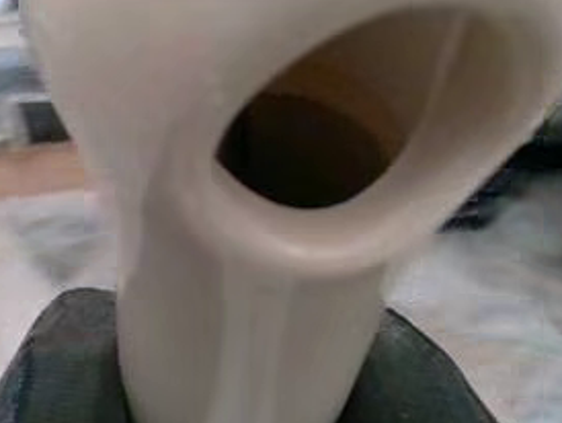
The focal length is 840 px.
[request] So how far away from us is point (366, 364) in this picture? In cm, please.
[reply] 7.9
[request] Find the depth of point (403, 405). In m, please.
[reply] 0.073
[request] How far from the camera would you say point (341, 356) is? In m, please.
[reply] 0.067
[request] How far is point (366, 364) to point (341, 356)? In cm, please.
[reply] 1.3
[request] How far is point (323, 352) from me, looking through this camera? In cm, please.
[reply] 6.5
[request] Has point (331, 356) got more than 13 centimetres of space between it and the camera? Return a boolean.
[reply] false
